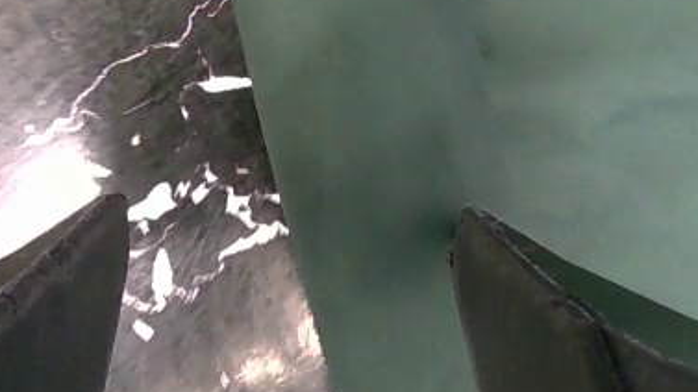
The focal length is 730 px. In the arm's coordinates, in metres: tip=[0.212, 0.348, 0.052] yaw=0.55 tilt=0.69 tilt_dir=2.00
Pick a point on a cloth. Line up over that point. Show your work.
Cloth: pixel (569, 4)
Where the gripper would land: (270, 178)
Error right in the picture ≈ 0.077 m
Error up in the picture ≈ 0.042 m
Picture right, in the arm's axes = (cos(yaw), sin(yaw)) = (cos(0.55), sin(0.55)) = (0.853, 0.523)
Picture up, in the arm's axes = (-sin(yaw), cos(yaw)) = (-0.523, 0.853)
Move = error right · picture right + error up · picture up = 0.077 · (0.853, 0.523) + 0.042 · (-0.523, 0.853) = (0.044, 0.076) m
Goal = tip + move = (0.212, 0.348) + (0.044, 0.076) = (0.256, 0.424) m
Length of the move = √(0.044² + 0.076²) = 0.088 m
Lined up to begin with (within 0.02 m)? 0.088 ≥ 0.02, so no
